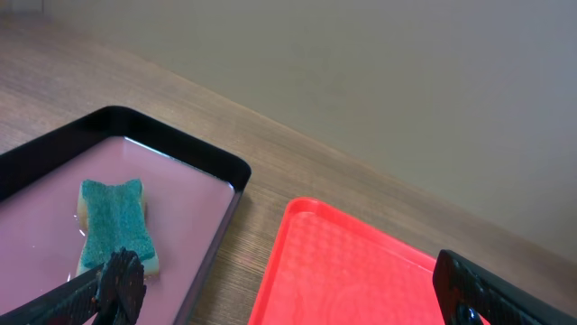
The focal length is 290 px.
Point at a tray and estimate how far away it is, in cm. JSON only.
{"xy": [114, 147], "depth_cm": 34.2}
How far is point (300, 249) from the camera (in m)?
0.337
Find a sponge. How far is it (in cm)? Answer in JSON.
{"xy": [111, 203], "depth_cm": 25.0}
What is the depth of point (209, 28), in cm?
54.6
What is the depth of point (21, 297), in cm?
19.1
